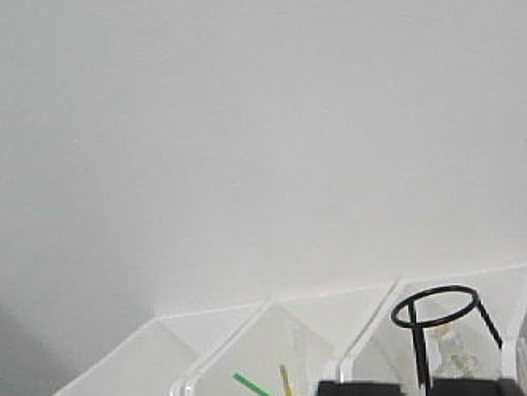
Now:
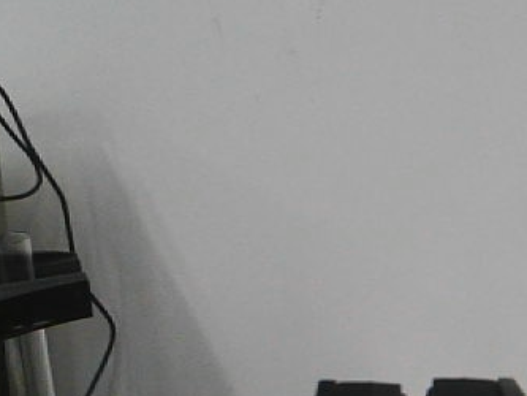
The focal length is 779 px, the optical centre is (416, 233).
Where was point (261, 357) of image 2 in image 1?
[28, 269]
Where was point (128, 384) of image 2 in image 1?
out of view
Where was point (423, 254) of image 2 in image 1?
[167, 114]
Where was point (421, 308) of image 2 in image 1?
[181, 168]
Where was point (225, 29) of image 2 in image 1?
out of view
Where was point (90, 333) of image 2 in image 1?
out of view
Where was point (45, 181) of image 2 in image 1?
out of view
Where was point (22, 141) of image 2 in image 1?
out of view
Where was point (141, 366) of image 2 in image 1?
out of view
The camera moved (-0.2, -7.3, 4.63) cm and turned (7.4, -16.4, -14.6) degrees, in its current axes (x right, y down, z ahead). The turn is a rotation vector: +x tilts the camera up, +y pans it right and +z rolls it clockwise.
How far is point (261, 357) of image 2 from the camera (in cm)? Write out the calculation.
Same point in image 1: (28, 269)
Lens distortion: small
Without the rotation = (28, 269) rotated by (-7.4, 16.4, 14.6) degrees = (265, 298)
Shift in y = 298 - 357 = -59 px
Pixels from centre = 298 - 233 = 65 px
Depth = (focal length · move down - pixels from centre · move ahead) / shift = (779 · (-7.3) - 65 · 4.63) / (-59) = (-5686.7 - 300.95) / (-59) = -5987.65 / (-59) = 101.5 cm
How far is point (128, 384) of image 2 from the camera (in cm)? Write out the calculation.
Same point in image 1: out of view, so can't triangulate
Depth by eye ≈ 119.1 cm
